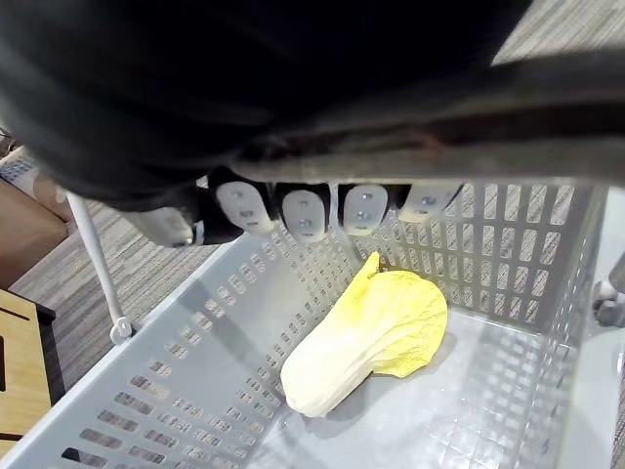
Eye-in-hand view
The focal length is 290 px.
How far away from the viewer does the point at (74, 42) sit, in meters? around 0.040 m
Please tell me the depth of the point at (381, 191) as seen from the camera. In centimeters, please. around 8.3 cm
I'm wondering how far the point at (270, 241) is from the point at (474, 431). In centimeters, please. around 23.0 cm
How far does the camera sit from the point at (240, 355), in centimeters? around 26.1 cm
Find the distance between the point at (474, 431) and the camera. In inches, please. around 9.6 in
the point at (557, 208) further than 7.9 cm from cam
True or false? true
